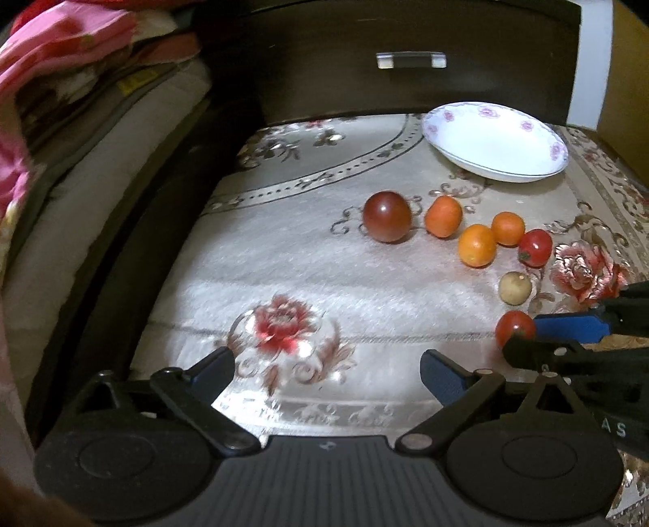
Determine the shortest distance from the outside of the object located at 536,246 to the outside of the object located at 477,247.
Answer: 2.2 cm
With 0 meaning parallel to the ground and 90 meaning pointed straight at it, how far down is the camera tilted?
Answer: 49 degrees
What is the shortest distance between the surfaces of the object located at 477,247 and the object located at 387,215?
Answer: 4.0 cm
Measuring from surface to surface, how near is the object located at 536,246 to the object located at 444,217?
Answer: 5.2 cm
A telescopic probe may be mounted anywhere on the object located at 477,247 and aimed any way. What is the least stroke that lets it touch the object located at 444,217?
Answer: 1.2 cm
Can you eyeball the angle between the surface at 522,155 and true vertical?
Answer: 82 degrees
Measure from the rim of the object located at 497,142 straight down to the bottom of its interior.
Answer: 3.0 cm
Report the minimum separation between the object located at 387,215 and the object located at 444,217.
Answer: 1.3 cm
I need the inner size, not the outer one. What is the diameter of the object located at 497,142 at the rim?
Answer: 15.8 cm
